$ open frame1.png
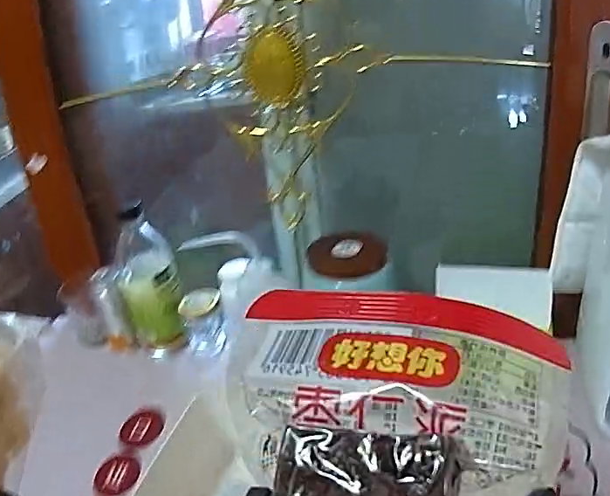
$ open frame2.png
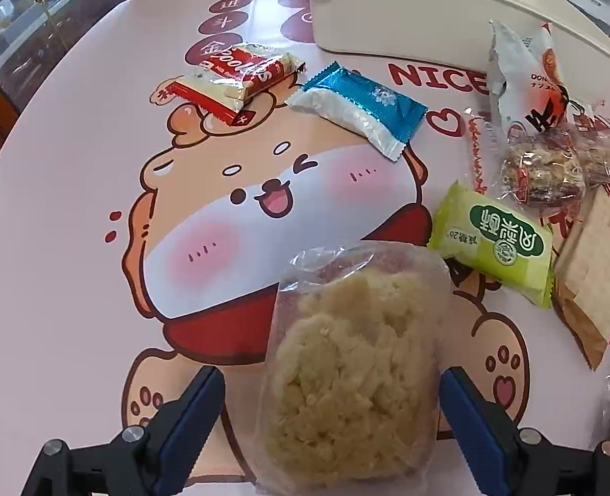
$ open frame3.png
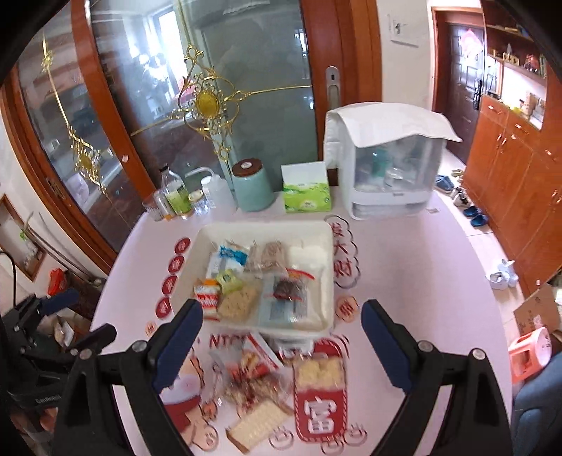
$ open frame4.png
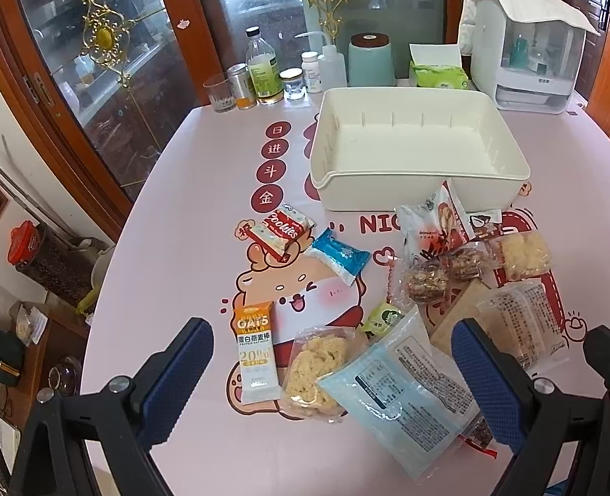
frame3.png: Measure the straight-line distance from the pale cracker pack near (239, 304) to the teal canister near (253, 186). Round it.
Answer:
about 32 cm
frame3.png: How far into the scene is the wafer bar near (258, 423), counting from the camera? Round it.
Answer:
about 27 cm
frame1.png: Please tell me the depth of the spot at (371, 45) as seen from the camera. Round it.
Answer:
about 53 cm
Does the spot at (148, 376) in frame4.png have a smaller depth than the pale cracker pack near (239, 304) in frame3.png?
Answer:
yes
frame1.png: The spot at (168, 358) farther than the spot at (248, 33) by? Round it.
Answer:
about 11 cm
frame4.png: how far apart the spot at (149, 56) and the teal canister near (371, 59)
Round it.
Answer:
about 62 cm
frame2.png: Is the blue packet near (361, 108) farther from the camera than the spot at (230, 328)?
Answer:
yes
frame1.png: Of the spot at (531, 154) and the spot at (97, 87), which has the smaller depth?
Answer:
the spot at (531, 154)
